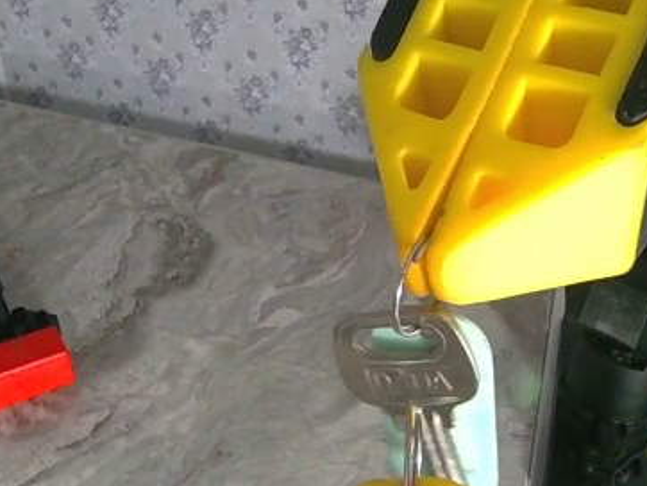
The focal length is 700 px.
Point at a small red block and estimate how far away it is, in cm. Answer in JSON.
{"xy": [22, 368], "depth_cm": 44.0}
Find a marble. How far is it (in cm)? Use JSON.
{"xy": [197, 270], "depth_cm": 58.1}
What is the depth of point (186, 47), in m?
0.791
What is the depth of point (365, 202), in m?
0.692
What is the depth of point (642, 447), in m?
0.451
